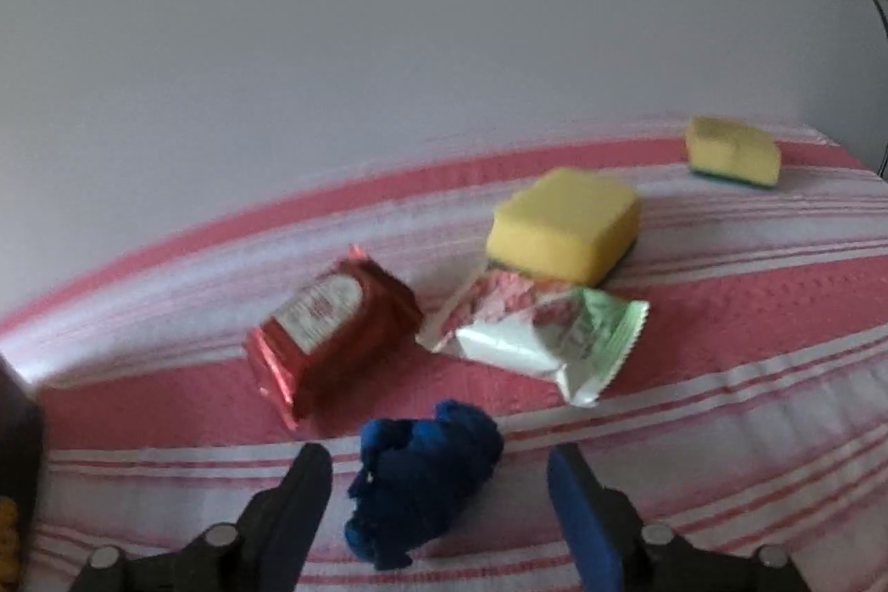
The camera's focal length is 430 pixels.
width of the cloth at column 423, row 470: 4 cm
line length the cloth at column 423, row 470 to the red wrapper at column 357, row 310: 7 cm
